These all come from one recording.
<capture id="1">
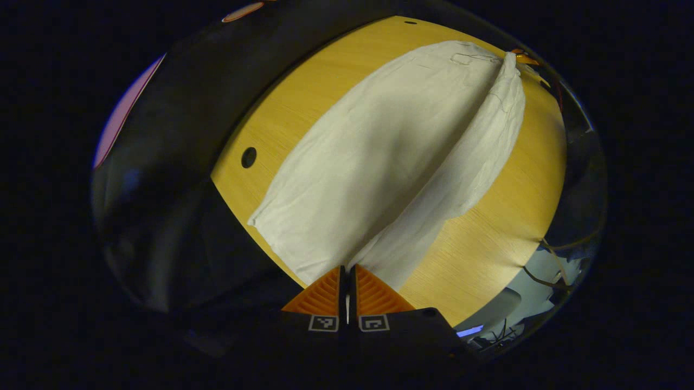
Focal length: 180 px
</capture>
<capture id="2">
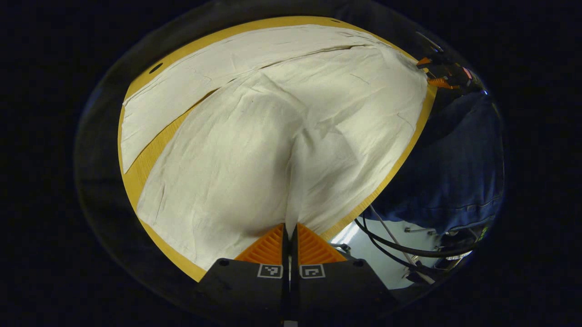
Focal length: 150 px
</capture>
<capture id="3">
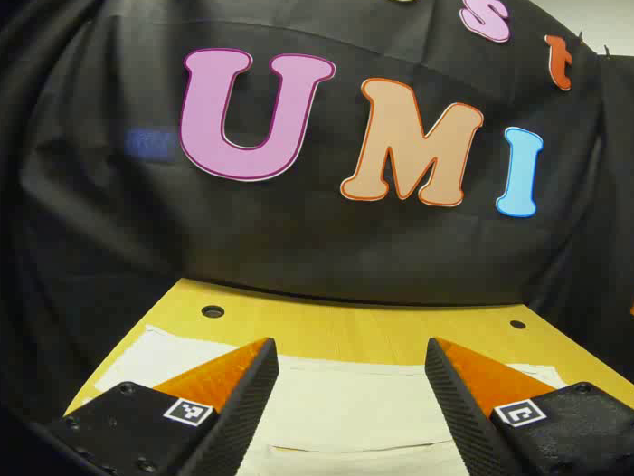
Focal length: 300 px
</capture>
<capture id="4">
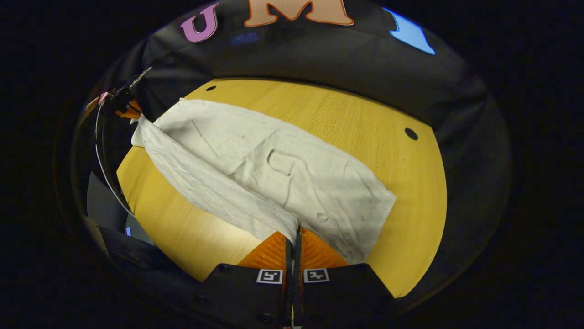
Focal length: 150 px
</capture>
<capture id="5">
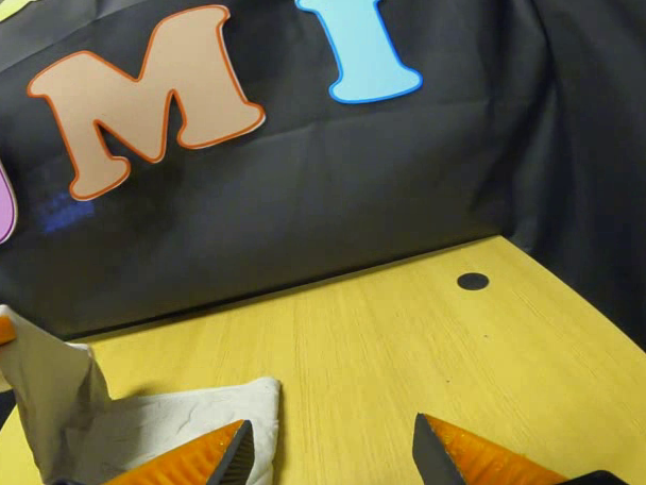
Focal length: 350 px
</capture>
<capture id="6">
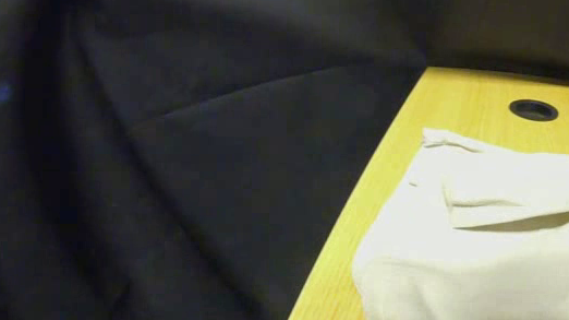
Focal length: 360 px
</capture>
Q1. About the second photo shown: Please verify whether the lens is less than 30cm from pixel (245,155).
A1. Yes.

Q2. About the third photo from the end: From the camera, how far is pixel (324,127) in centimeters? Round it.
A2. 37cm.

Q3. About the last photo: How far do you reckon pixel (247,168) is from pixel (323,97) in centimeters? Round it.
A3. 15cm.

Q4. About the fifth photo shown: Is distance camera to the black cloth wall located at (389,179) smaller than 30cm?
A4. No.

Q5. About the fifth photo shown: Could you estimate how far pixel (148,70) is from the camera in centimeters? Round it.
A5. 47cm.

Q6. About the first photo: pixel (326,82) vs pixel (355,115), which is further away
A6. Pixel (326,82).

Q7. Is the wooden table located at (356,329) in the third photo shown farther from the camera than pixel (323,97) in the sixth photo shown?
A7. Yes.

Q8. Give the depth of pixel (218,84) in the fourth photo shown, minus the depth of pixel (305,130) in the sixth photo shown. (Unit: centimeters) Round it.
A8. 8cm.

